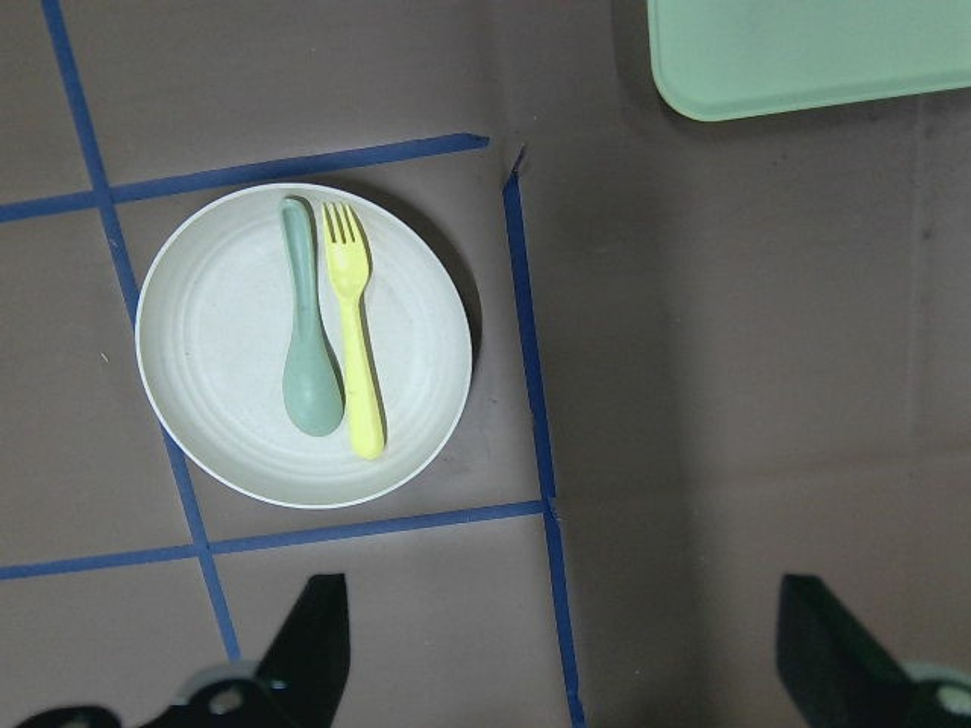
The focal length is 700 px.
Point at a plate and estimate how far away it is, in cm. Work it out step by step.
Pixel: (214, 319)
Edges: (137, 345), (469, 345)
Span in pixels = 469 - 137 = 332 px
Actual span ≈ 20.0 cm
Depth = focal length × actual span / span in pixels = 700 × 20.0 / 332 = 42.2 cm
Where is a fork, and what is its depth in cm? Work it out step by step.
Pixel: (349, 266)
Edges: (342, 203), (367, 458)
Span in pixels = √((367 - 342)² + (458 - 203)²) = 256 px
Actual span ≈ 16.0 cm
Depth = focal length × actual span / span in pixels = 700 × 16.0 / 256 = 43.8 cm
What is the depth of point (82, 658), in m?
0.508
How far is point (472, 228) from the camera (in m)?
0.428
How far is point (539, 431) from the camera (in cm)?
46.3
